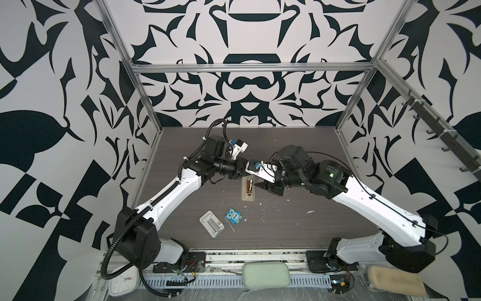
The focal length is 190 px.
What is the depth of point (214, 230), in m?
0.813
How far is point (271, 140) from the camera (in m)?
1.172
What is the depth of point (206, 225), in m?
0.837
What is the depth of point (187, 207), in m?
0.900
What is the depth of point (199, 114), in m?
1.196
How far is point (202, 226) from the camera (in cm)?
83.7
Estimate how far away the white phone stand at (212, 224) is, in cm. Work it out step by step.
Physical size ≈ 11.5 cm
Edge pixels: (202, 215), (221, 233)
Size in the image = √((221 - 202)² + (233 - 215)²) = 26 px
Distance from the camera = focal length × physical size / size in the image = 190 × 11.5 / 26 = 84.0 cm
